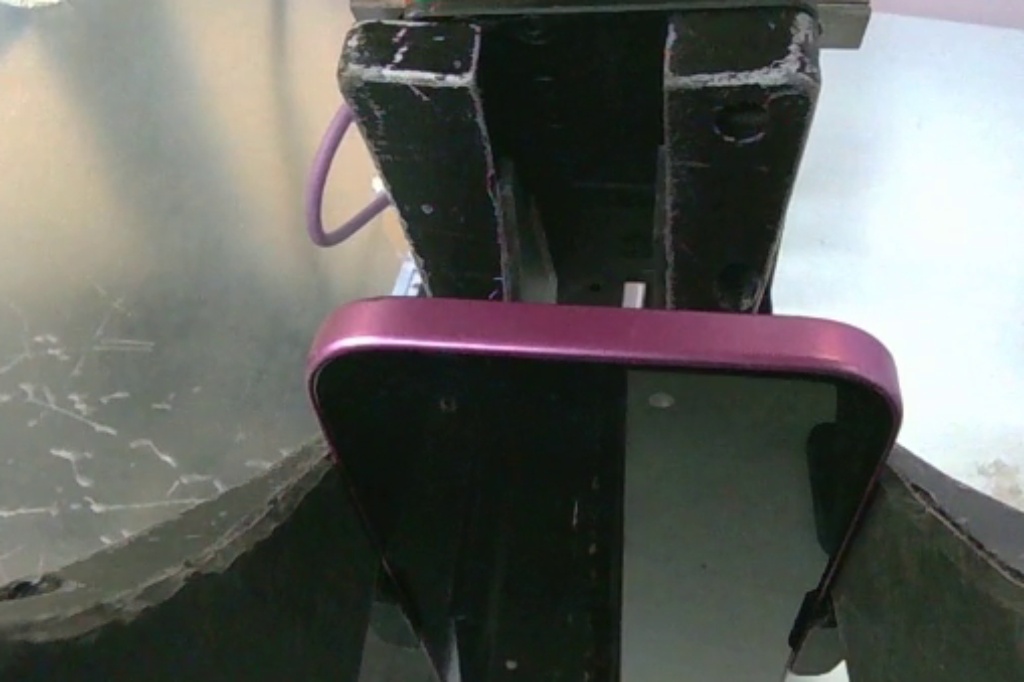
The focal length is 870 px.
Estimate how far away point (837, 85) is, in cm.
59.0
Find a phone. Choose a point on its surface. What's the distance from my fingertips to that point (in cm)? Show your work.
Where the fingertips would meet: pixel (600, 429), depth: about 14.9 cm
Phone: pixel (612, 463), depth: about 10.8 cm
Forward = object depth - fingertip depth = 10.8 - 14.9 = -4.1 cm
Right of the fingertips: about 0.2 cm
Down from the fingertips: about -0.1 cm
Distance = sqrt(forward^2 + right^2 + down^2) = sqrt((-4.1)^2 + 0.2^2 + (-0.1)^2) = 4.1 cm
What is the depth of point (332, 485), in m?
0.116
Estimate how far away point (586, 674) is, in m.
0.158
